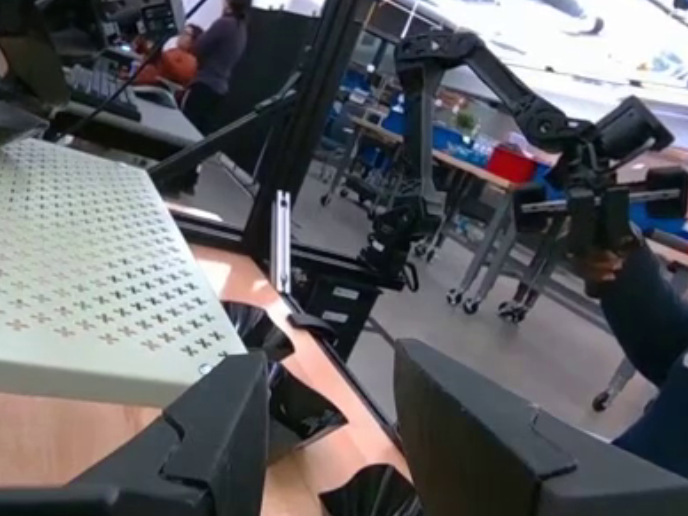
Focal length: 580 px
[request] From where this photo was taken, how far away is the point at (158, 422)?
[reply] 7.1 cm
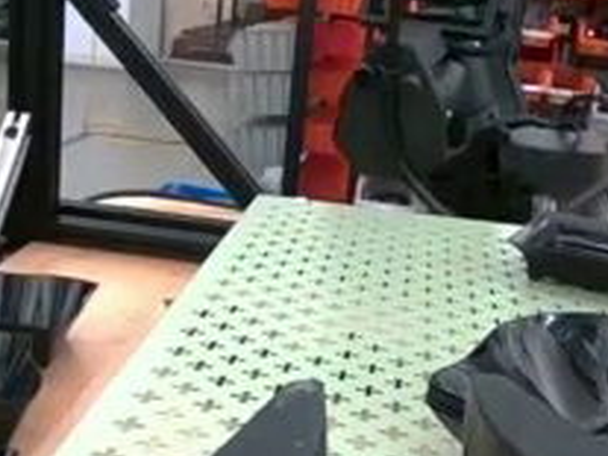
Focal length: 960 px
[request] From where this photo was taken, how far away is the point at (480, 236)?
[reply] 45.4 cm
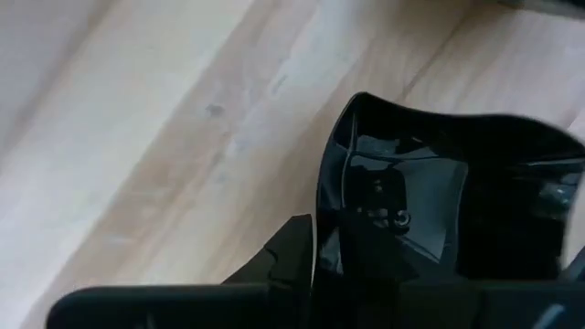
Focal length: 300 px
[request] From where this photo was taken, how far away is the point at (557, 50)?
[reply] 12.5 cm
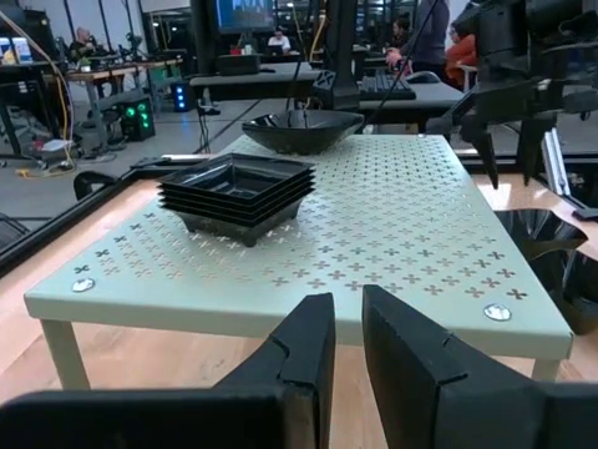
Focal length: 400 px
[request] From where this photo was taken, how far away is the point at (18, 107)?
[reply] 356.7 cm
